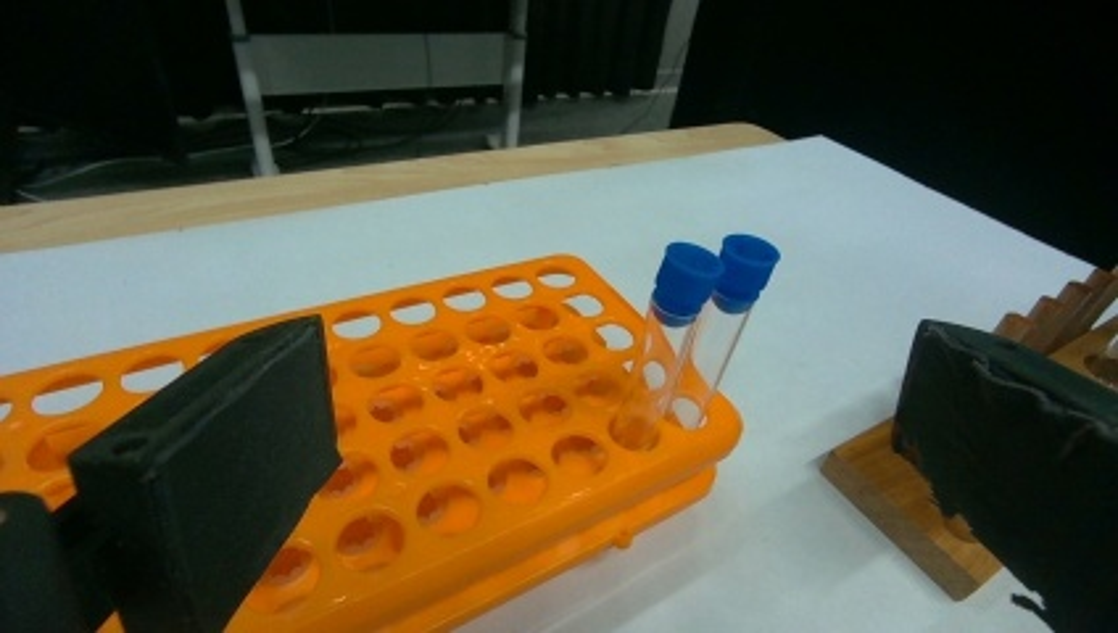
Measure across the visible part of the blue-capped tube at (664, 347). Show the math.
Actual size ≈ 1.5 cm
Opposite edges: (638, 339), (686, 355)
Size in the image = sqrt((686 - 638)^2 + (355 - 339)^2) = 51 px
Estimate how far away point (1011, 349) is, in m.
0.07
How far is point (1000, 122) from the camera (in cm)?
85.5
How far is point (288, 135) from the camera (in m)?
1.83
